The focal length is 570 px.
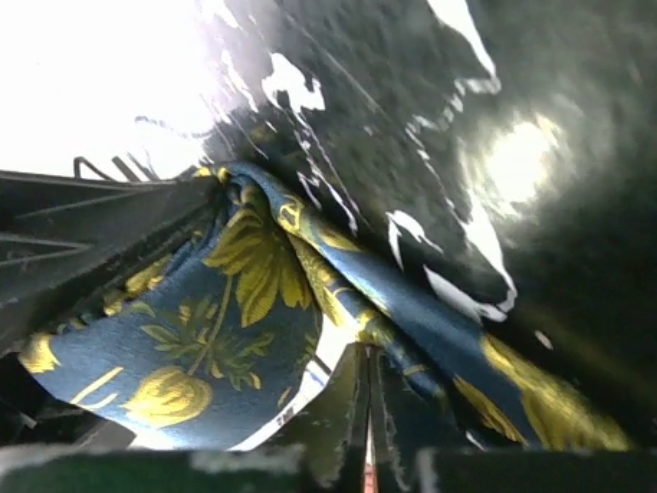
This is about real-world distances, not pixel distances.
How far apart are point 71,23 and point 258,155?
154 mm

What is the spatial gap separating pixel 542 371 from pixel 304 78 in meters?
0.059

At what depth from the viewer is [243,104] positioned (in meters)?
0.125

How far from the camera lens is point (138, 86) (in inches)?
8.72

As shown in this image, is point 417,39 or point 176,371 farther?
point 176,371

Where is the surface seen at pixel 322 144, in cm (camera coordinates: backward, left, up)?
(-10.2, 0.1, 1.8)

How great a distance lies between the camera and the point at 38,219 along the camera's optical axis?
176 millimetres

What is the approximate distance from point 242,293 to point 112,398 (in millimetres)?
39

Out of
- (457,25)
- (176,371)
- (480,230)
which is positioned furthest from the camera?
(176,371)

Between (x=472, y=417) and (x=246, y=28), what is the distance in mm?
86

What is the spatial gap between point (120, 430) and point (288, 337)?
2.53 inches

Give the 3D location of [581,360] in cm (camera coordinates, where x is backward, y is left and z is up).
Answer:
(-7.5, -3.5, -1.6)

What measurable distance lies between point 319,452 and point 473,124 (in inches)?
1.92

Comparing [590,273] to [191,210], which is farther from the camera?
[191,210]

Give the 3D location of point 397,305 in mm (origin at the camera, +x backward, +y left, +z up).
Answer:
(-113, -14, -12)

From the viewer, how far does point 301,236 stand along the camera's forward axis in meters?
0.137

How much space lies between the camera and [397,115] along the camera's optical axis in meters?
0.072

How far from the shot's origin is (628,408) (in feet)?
0.238

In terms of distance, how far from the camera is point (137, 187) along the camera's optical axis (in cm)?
16.5

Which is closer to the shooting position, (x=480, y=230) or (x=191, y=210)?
(x=480, y=230)

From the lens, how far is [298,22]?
0.256ft

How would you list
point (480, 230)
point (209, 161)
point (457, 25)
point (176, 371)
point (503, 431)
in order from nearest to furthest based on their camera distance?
1. point (457, 25)
2. point (480, 230)
3. point (503, 431)
4. point (176, 371)
5. point (209, 161)

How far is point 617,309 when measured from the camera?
0.196 feet
